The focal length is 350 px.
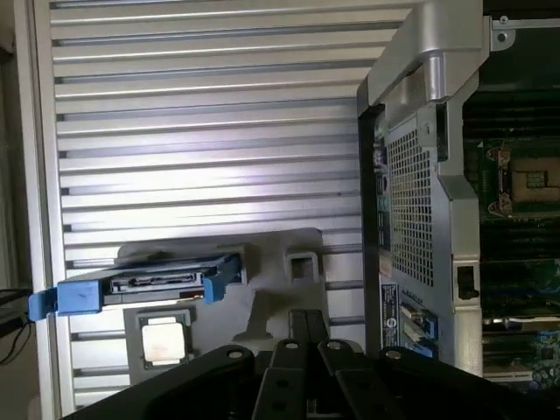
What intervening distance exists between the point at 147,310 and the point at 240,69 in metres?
0.273

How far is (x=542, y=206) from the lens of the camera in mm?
352

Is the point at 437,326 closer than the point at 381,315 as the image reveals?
Yes

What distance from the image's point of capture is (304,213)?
36.9cm

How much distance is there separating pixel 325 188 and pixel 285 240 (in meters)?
0.069

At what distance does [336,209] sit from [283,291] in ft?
0.342

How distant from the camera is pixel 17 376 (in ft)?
3.968

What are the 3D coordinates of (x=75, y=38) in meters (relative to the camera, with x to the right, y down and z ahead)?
(-0.222, -0.190, 0.370)

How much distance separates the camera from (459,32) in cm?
20.0

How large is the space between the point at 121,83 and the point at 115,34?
0.176 ft

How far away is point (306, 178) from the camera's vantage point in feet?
1.208

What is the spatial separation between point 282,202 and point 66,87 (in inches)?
10.46

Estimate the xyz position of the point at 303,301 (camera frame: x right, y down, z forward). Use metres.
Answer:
(0.025, 0.093, 0.365)

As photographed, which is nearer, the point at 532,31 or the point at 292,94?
the point at 532,31

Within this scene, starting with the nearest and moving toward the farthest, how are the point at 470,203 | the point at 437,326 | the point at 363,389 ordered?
the point at 363,389 → the point at 470,203 → the point at 437,326

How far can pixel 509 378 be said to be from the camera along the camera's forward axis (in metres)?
0.344

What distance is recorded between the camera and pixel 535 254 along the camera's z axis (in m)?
0.349

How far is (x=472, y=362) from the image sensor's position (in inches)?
7.95

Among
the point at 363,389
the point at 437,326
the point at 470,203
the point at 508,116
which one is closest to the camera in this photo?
the point at 363,389

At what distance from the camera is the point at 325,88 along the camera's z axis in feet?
1.200

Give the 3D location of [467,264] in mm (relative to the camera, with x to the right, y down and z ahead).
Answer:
(111, 30, 202)

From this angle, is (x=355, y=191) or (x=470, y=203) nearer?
(x=470, y=203)

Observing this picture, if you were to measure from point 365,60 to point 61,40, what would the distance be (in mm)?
330
